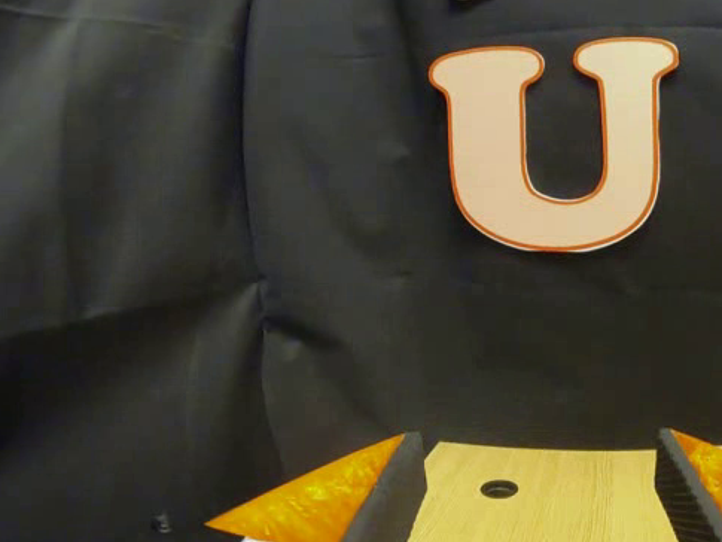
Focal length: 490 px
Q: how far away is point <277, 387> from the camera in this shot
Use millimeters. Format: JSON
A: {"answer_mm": 631}
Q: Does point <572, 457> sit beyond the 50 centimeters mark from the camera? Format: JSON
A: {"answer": true}
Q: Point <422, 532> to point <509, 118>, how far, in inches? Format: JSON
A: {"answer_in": 23.8}
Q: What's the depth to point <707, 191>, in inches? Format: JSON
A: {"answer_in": 16.9}
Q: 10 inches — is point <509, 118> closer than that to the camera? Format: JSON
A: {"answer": false}
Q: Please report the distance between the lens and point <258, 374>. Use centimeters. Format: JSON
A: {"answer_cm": 61.4}
